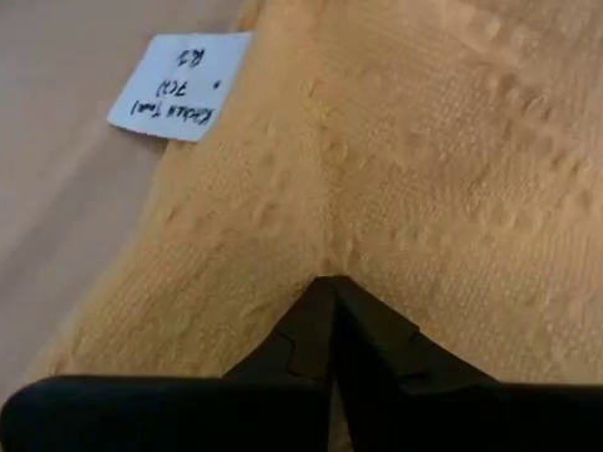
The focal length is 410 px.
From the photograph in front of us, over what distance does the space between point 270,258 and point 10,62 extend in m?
0.11

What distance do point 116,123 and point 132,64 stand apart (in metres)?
0.02

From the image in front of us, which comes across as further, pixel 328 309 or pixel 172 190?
pixel 172 190

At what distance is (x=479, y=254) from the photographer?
0.11 meters

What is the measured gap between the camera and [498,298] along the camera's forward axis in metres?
0.11

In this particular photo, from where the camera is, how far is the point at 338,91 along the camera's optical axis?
123 millimetres

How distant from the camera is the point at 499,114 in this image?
4.71 inches

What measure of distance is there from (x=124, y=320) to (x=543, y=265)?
110 mm

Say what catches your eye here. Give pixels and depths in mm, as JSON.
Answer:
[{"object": "white label", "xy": [181, 86], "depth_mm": 122}]

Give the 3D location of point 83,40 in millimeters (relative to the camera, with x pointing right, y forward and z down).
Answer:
(-71, 129, -60)

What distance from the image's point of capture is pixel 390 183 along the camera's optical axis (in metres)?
0.12

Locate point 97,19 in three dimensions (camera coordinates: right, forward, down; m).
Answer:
(-0.068, 0.131, -0.068)

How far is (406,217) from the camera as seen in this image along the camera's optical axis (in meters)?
0.11

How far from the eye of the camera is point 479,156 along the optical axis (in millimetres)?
117

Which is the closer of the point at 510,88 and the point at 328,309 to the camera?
the point at 328,309

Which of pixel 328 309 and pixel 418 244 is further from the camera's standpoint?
pixel 418 244

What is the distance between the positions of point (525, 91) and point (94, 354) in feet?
0.46

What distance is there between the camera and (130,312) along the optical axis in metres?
0.10
